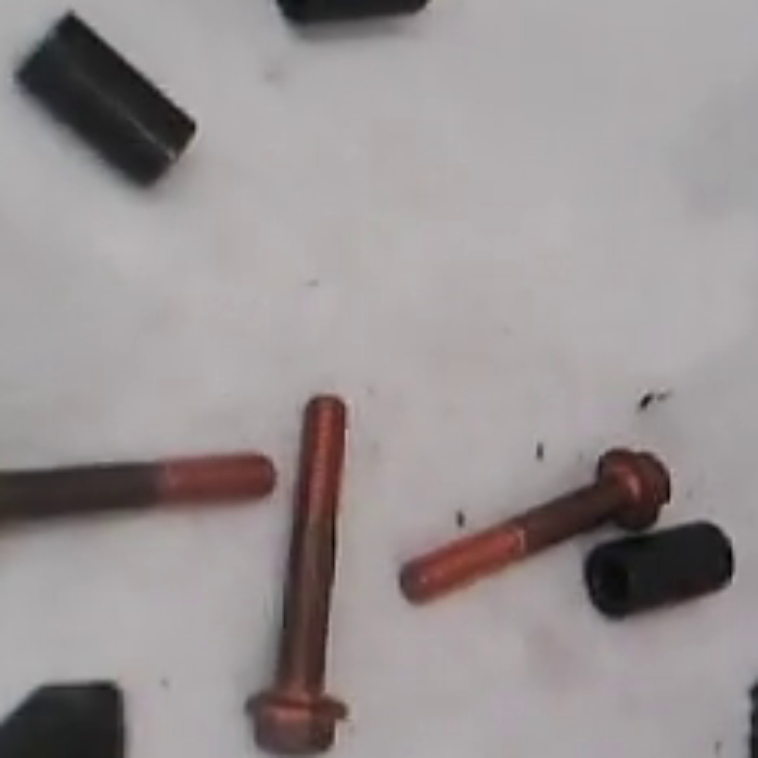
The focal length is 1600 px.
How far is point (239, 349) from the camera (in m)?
0.34
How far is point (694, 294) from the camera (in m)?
0.42
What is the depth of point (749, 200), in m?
0.44
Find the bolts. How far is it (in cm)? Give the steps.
Pixel: (313, 570)
Opposite edges: (297, 457), (297, 756)
Size in the image = 756 − 457 = 299 px
True size ≈ 6.2 cm
Distance = focal length × true size / size in the image = 1600 × 6.2 / 299 = 33.2 cm
